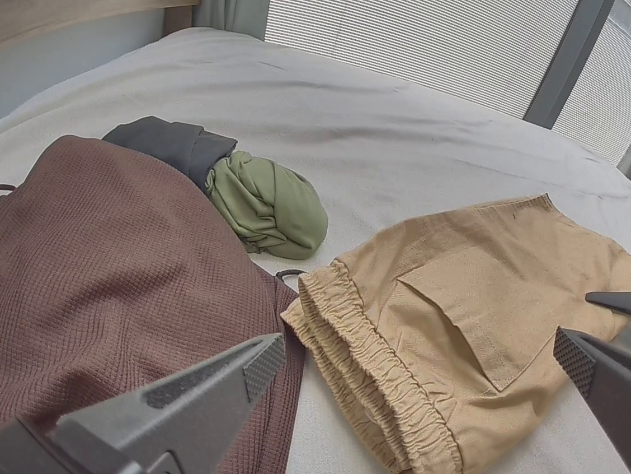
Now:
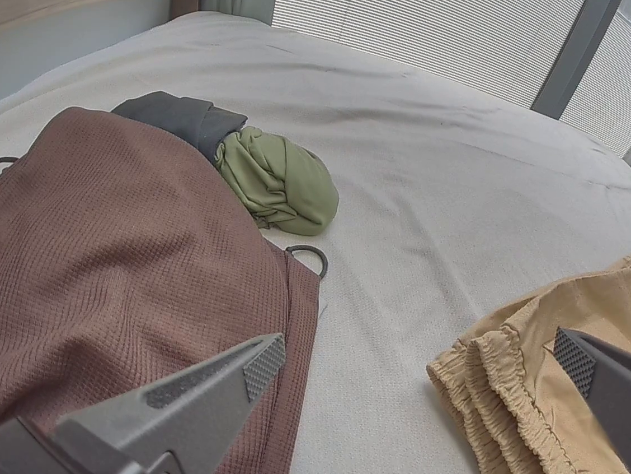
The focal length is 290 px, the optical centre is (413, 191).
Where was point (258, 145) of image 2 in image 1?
[247, 171]
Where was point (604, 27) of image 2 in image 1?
[596, 34]
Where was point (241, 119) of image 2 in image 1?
[231, 143]
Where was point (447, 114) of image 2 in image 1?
[439, 127]
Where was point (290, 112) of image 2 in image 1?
[280, 132]
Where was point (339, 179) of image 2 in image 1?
[329, 200]
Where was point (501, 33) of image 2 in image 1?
[493, 43]
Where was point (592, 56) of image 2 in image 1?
[584, 63]
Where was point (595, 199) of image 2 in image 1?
[587, 209]
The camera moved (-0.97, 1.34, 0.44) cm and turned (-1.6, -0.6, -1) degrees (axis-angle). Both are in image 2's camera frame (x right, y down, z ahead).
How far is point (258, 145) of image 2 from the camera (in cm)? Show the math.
In image 1: (247, 171)
Lens distortion: too large to triangulate
Estimated depth ≈ 23.9 cm
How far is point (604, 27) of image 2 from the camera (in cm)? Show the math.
In image 1: (596, 34)
Lens distortion: too large to triangulate
Estimated depth ≈ 112.2 cm
